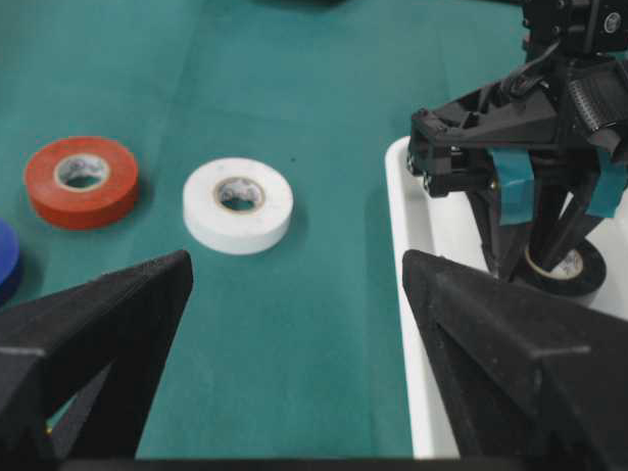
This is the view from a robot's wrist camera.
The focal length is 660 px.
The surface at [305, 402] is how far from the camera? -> 363 mm
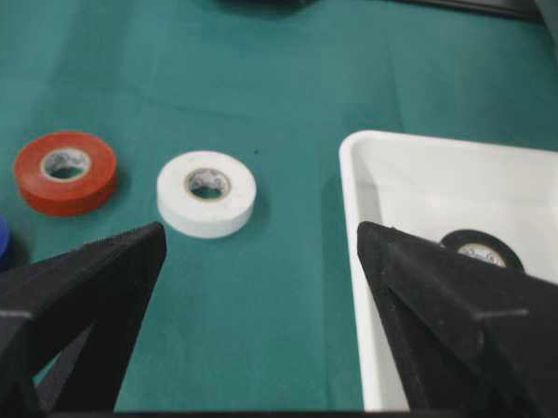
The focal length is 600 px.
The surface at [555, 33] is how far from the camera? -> 634 mm
